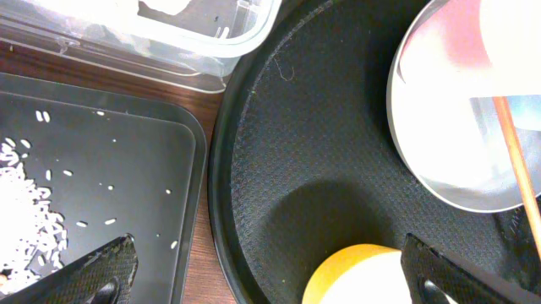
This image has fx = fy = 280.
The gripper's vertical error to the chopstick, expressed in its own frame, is 7 millimetres up.
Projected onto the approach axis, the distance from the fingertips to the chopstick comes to 132 millimetres.
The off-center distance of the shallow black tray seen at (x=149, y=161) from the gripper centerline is 85 millimetres to the left.
